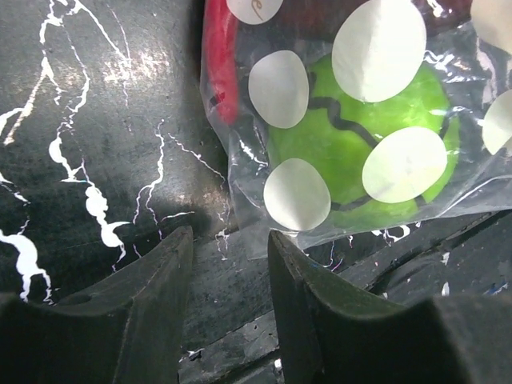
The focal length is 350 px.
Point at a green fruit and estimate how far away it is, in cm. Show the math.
Position in the image: (330, 146)
Endpoints: (270, 134), (457, 153)
Size in the image = sqrt((457 - 270)**2 + (153 - 134)**2) = 188 px
True size ~ 6.6 cm
Distance from the camera = focal length * true size / size in the image = 350 * 6.6 / 188 = 12.3 cm
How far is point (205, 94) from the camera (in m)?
0.148
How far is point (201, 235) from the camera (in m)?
0.174
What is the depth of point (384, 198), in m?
0.126
